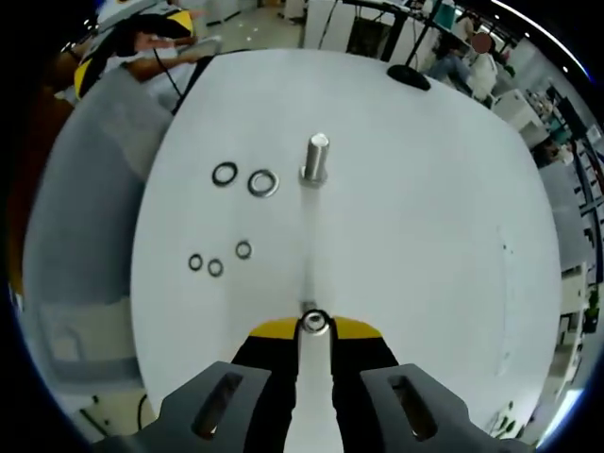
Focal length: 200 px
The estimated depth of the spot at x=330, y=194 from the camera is 0.222m.
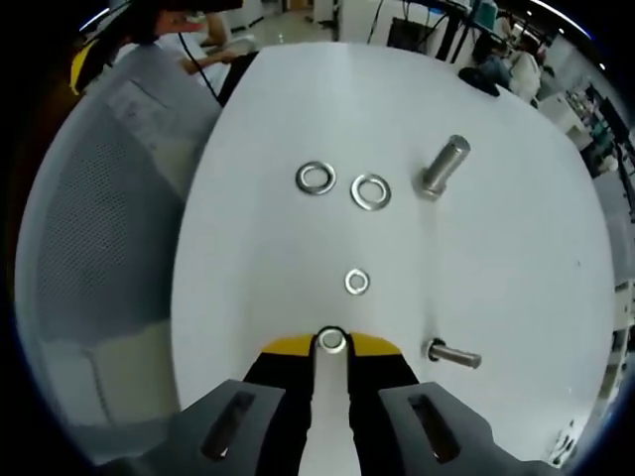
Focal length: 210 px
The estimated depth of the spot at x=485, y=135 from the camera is 0.209m.
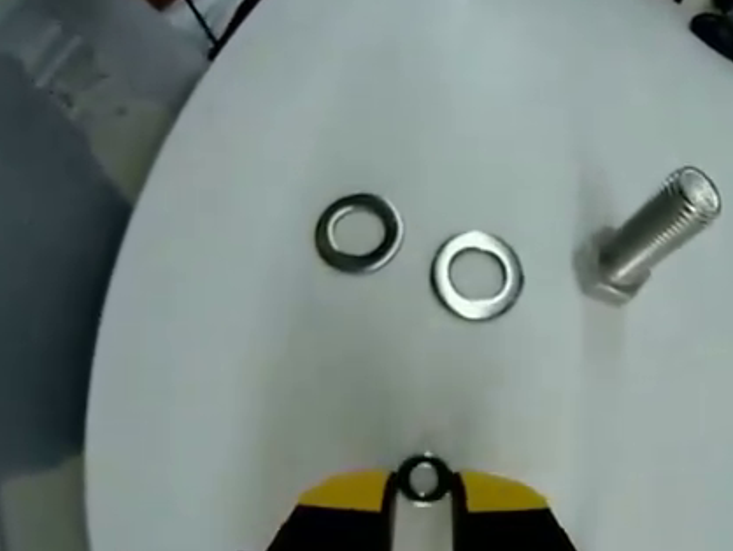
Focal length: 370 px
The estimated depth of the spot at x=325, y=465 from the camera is 0.119m.
